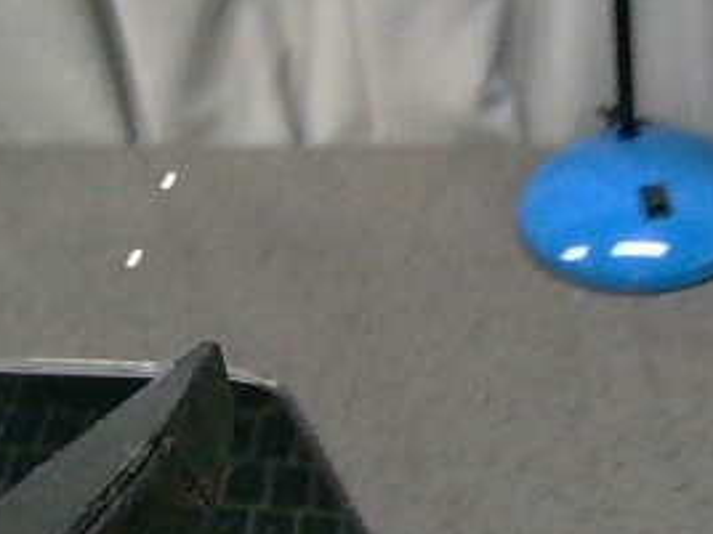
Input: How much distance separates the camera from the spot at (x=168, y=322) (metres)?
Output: The depth of the spot at (x=168, y=322) is 0.627m.
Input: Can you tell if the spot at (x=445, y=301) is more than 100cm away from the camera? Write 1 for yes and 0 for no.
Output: 0
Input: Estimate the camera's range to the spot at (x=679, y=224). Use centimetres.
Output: In this image, the depth of the spot at (x=679, y=224) is roughly 56.0cm.
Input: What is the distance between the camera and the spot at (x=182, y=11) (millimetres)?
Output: In camera coordinates, the spot at (x=182, y=11) has a depth of 671mm.
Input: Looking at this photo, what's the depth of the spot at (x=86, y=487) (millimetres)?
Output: Seen from the camera, the spot at (x=86, y=487) lies at a depth of 84mm.
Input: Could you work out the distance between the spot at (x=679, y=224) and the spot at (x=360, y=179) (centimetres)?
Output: Measured in 3D, the distance from the spot at (x=679, y=224) to the spot at (x=360, y=179) is 23.2cm.
